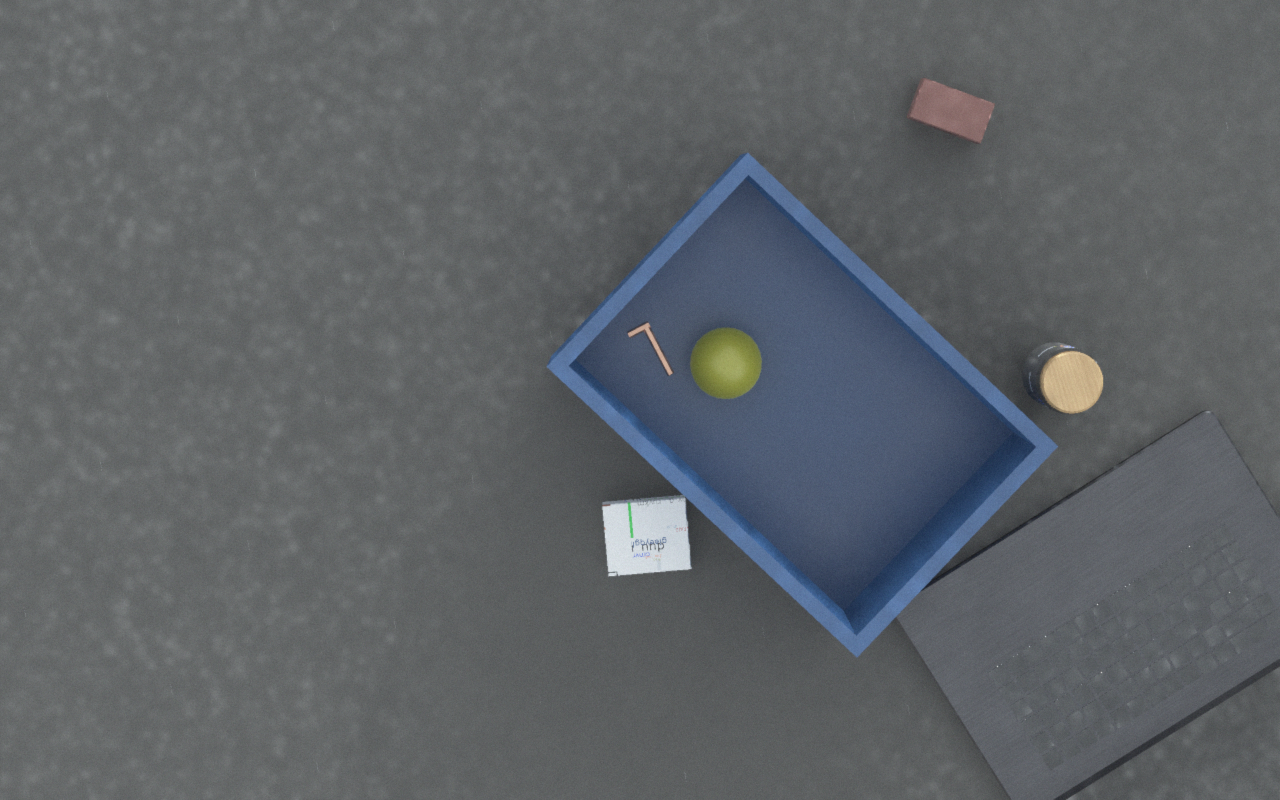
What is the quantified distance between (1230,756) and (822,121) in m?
0.70

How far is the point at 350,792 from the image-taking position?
298.8cm

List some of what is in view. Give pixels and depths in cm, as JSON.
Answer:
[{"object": "box", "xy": [646, 535], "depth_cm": 294.5}, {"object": "block", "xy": [950, 110], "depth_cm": 291.3}]

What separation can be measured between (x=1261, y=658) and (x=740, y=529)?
0.54m

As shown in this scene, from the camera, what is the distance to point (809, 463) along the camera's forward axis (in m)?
2.97

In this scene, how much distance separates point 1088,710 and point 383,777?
2.200 ft

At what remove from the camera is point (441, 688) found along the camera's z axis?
2.98m

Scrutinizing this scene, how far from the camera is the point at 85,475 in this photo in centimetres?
296.7

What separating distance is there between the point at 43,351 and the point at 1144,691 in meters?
1.09

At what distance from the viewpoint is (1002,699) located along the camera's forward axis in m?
2.97

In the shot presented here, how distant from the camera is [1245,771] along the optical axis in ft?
9.48

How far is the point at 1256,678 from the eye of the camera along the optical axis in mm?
2967

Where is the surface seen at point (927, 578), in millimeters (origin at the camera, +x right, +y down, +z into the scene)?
(256, 159, 2806)

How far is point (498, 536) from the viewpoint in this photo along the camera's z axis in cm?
297.3

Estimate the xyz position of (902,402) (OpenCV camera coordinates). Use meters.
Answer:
(0.247, 0.002, 2.963)
